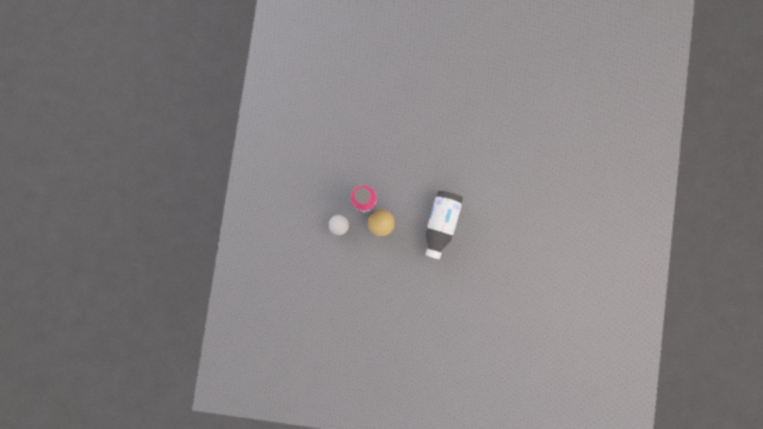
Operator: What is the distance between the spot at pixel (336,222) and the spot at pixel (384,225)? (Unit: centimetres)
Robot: 10.1 cm.
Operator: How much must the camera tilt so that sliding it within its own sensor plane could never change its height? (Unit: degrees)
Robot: 4°.
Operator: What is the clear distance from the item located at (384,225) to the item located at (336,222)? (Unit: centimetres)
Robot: 4.2 cm.
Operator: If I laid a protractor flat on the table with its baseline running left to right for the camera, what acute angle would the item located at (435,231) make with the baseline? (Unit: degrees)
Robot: 73°.
